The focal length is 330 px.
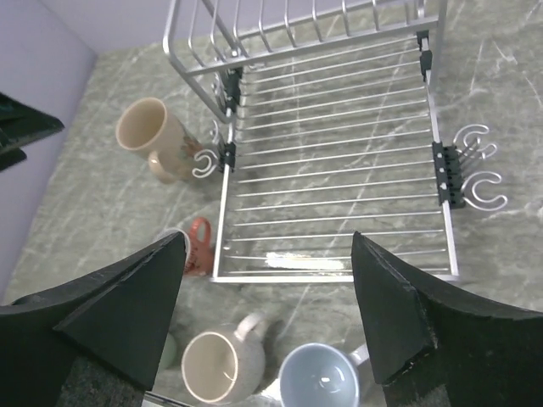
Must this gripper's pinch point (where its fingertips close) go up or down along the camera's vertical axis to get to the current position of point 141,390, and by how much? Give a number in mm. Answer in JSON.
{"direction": "down", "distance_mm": 43}

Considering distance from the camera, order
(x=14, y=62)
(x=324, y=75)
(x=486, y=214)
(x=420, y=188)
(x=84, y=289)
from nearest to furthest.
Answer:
1. (x=84, y=289)
2. (x=486, y=214)
3. (x=420, y=188)
4. (x=324, y=75)
5. (x=14, y=62)

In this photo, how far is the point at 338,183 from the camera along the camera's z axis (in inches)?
20.27

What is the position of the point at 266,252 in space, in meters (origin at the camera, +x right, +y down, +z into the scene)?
(-0.017, 0.078, 0.516)

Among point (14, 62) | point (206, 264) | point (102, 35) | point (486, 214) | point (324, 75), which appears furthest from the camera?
point (102, 35)

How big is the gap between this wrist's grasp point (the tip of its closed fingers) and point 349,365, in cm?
25.6

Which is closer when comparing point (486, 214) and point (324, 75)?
point (486, 214)

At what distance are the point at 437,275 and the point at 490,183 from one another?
0.148 m

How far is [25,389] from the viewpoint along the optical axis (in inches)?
2.48

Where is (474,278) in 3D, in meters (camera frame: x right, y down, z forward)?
(0.245, 0.095, 0.410)

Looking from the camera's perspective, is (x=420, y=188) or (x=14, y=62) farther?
(x=14, y=62)

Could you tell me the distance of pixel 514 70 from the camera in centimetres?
48.0

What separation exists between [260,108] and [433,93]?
0.298 meters

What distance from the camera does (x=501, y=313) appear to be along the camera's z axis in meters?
0.064

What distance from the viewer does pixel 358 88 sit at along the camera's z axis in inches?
22.05

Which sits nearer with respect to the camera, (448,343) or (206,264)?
(448,343)

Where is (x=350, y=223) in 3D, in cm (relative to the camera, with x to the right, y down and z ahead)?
(10.7, 3.1, 48.7)

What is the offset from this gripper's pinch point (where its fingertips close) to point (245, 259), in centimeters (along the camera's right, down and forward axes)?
(-4.5, 7.1, 37.5)

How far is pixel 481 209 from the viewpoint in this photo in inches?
17.08

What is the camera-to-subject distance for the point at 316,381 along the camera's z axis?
16.13 inches

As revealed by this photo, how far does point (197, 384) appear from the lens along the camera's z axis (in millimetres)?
410

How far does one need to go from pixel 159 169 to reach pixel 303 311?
11.53 inches

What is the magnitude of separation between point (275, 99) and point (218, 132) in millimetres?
177

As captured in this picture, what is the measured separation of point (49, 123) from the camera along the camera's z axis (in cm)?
34.6

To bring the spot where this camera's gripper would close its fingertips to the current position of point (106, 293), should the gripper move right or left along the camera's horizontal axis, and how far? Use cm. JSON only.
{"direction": "left", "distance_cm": 3.9}

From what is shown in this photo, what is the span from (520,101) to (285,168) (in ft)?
1.156

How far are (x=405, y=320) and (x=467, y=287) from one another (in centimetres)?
39.1
